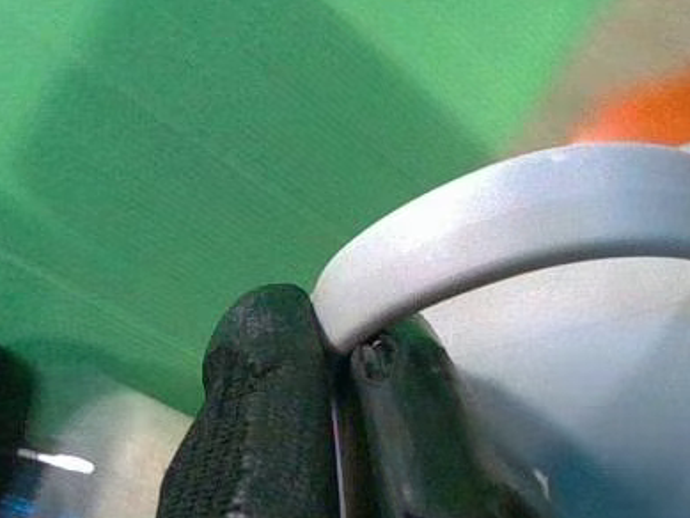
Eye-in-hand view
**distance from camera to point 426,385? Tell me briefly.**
It's about 6.9 cm away.

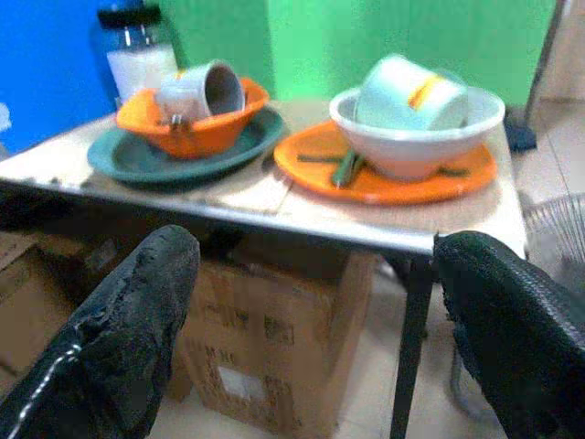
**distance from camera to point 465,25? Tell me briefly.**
It's about 47.0 cm away.

